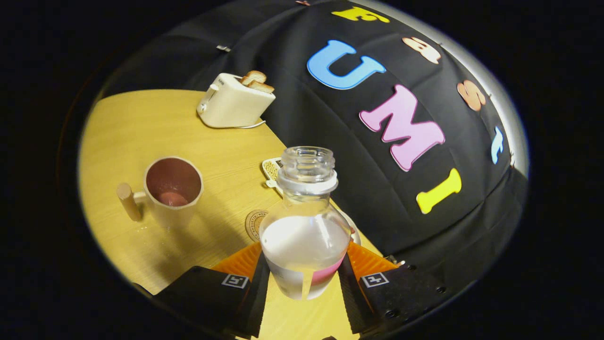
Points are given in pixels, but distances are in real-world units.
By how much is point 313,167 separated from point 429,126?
0.729 metres

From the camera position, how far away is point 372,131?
1.915ft

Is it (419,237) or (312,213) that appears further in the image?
(419,237)

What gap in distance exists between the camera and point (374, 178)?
65.0 cm

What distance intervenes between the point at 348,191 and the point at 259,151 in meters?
0.450

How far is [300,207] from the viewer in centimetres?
8.5

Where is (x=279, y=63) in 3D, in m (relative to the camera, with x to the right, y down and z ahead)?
(-0.136, -0.647, 0.569)

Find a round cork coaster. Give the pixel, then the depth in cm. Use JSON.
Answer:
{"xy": [255, 223], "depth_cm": 29.0}

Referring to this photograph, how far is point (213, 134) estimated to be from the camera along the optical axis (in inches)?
14.44

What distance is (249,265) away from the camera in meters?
0.086

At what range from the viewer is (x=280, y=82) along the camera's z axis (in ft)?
1.993

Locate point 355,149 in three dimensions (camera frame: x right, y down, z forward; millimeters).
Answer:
(210, -132, 632)

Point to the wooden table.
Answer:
(150, 123)

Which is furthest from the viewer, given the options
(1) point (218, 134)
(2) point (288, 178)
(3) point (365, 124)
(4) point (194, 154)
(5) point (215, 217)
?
(3) point (365, 124)

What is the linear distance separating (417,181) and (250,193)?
69.8 centimetres

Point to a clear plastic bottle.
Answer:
[305,231]

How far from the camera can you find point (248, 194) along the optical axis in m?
0.337

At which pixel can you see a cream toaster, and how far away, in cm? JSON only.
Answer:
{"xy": [235, 101], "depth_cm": 32.5}

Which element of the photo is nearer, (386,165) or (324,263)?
(324,263)

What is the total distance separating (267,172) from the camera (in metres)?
0.419

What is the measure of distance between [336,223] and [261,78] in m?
0.510

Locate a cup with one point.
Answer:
(171,190)
